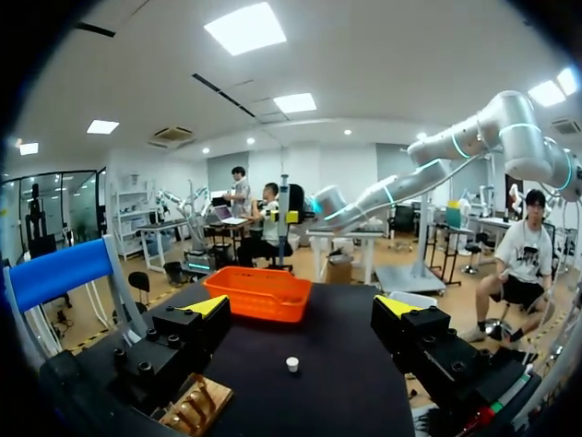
How far back from the lens is the white stopper at (291, 364)? Give it in feet. A rough figure will do. Return JSON. Answer: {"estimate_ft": 1}
How far back from the lens is the spot at (224, 210)? Give it in feet. A rough figure will do. Return JSON. Answer: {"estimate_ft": 9}
How far back from the lens is the spot at (268, 112)? Give it in feet. A rough figure will do. Return JSON. Answer: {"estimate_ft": 10}
How far back from the lens is the spot at (303, 158)? Give it in feet. A rough figure will do. Return JSON. Answer: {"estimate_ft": 17}
